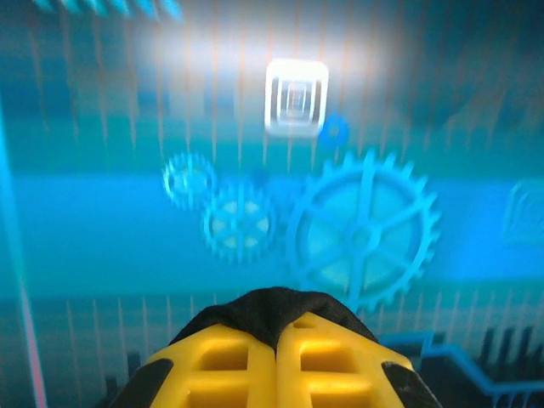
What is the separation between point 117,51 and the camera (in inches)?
16.96

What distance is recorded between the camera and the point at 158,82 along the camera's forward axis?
44.8cm

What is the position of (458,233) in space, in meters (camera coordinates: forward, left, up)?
(0.583, -0.331, -0.053)

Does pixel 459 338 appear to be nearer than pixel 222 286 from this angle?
No

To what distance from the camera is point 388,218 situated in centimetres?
55.6

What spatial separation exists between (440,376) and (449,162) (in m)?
0.434

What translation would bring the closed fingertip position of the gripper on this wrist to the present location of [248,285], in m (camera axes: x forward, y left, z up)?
(0.455, 0.040, -0.101)

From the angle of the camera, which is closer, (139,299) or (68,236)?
(68,236)

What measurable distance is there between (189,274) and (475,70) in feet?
1.804

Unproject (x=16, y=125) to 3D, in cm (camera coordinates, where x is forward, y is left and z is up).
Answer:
(43.4, 33.9, 10.4)

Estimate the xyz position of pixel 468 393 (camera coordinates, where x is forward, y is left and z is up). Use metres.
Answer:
(0.679, -0.409, -0.394)

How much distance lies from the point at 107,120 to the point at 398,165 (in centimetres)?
44.0

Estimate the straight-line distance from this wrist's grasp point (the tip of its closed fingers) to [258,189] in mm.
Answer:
421

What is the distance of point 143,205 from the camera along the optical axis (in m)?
0.488

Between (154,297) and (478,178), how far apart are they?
0.576 metres

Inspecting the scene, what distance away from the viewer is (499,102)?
52.9cm

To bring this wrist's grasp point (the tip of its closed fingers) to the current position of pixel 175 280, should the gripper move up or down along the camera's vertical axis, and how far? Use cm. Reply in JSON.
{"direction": "down", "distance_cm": 8.8}

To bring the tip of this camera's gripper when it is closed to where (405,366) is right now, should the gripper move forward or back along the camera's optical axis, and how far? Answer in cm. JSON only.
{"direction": "back", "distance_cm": 3.2}

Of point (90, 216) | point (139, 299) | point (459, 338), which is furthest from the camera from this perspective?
point (459, 338)

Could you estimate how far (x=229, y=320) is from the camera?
7.9 cm

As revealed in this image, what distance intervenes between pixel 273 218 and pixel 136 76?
0.280 m

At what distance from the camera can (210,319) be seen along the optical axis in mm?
82

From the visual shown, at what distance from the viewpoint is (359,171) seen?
526 mm

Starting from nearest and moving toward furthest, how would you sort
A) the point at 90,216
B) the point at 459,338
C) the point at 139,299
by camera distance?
the point at 90,216 → the point at 139,299 → the point at 459,338

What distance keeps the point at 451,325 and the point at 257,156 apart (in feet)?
1.629

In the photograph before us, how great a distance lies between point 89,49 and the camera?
42.5 centimetres
